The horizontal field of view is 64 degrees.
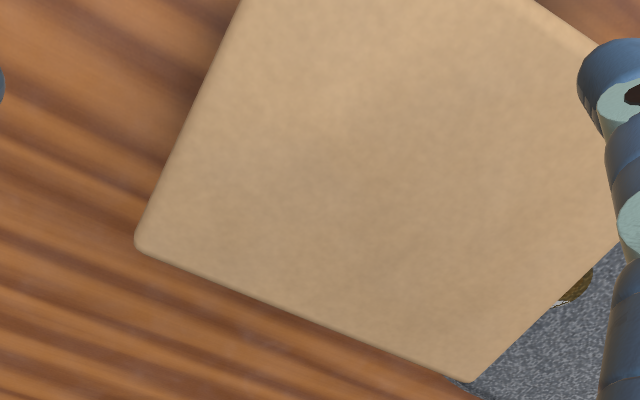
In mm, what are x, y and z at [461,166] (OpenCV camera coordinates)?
(74, -17, 264)

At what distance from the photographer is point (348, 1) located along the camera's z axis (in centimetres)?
22.2

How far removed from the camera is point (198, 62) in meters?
0.363

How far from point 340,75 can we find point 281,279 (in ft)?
0.415

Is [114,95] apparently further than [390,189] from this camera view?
Yes

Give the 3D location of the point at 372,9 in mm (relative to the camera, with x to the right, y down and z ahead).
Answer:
(23, -84, 224)

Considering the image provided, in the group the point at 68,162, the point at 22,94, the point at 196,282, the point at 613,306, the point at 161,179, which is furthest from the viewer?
the point at 196,282

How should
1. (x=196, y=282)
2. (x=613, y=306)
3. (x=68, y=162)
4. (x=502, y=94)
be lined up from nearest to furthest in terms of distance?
1. (x=613, y=306)
2. (x=502, y=94)
3. (x=68, y=162)
4. (x=196, y=282)

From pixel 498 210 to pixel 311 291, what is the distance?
0.385ft

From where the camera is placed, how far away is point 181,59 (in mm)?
362

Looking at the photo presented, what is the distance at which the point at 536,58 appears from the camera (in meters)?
0.236

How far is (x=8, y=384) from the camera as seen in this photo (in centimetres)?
52.8

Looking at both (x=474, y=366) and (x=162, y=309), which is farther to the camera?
(x=162, y=309)

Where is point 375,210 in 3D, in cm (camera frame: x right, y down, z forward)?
(3.0, 0.6, 27.7)

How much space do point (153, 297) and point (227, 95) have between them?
0.295 metres

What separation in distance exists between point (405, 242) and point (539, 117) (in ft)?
0.314

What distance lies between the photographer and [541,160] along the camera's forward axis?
0.863 feet

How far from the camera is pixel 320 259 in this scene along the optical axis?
0.293 metres

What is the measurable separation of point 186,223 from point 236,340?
26.5 centimetres

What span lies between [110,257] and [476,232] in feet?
1.052

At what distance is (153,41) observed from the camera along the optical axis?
0.354m

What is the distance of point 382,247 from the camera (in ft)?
0.950

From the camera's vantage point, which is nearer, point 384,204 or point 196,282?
point 384,204
